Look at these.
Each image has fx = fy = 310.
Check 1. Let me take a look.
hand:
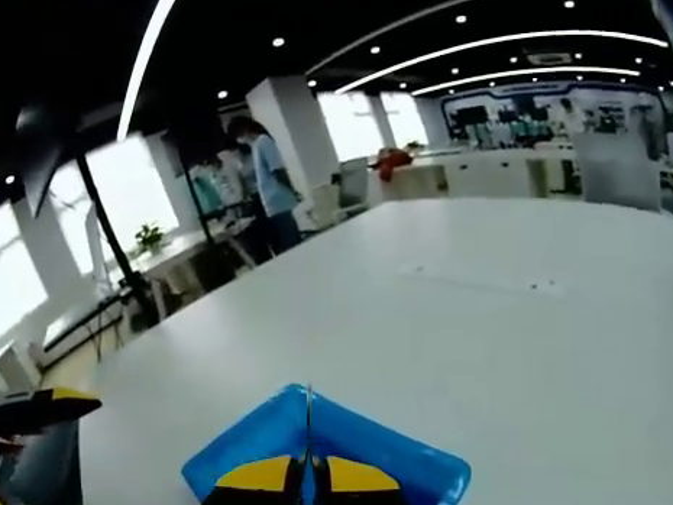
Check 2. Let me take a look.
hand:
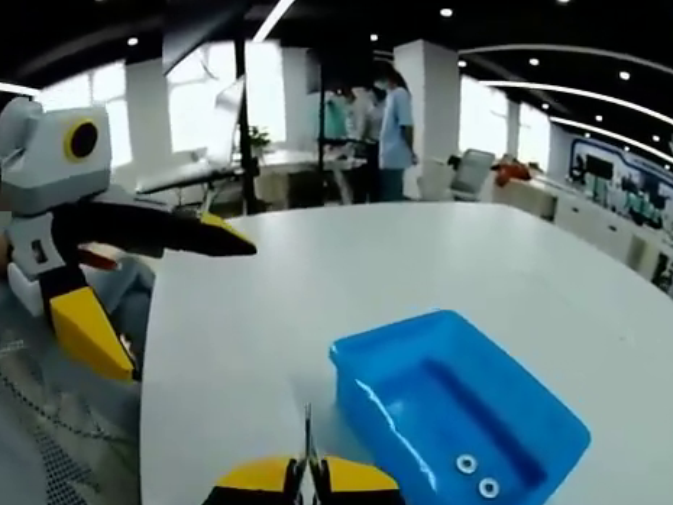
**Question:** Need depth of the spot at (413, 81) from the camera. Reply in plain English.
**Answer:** Looking through the camera, the spot at (413, 81) is about 355 centimetres away.

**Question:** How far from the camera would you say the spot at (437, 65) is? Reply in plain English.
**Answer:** Looking through the camera, the spot at (437, 65) is about 334 centimetres away.

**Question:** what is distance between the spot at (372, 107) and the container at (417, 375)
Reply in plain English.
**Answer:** The Euclidean distance from the spot at (372, 107) to the container at (417, 375) measures 250 centimetres.

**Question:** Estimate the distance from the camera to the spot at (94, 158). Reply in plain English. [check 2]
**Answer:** The distance from the camera to the spot at (94, 158) comes out to 15 centimetres.

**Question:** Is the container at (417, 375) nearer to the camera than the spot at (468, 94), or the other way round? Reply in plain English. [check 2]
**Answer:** From the camera's viewpoint, the closer of the spot at (468, 94) and the container at (417, 375) is the container at (417, 375).

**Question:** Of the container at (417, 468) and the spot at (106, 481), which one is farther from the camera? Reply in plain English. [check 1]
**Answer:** Of the spot at (106, 481) and the container at (417, 468), the more remote from the camera is the spot at (106, 481).

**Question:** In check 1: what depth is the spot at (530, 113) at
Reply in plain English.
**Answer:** The scene depth at the spot at (530, 113) is 394 centimetres.

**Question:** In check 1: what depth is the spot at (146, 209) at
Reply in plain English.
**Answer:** The spot at (146, 209) sits 361 centimetres from the camera.

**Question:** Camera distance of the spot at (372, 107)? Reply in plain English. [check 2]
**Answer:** The spot at (372, 107) has a depth from the camera of 235 centimetres.

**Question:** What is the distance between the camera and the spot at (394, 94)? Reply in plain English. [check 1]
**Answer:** The distance from the camera to the spot at (394, 94) comes out to 598 centimetres.

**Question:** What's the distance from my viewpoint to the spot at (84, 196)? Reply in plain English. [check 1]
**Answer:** The spot at (84, 196) appears at a camera distance of 305 centimetres.

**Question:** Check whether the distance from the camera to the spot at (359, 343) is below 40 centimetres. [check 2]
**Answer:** Yes

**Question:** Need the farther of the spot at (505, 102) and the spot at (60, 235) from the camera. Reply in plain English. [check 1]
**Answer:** Between the spot at (505, 102) and the spot at (60, 235), the object deeper in the scene is the spot at (505, 102).

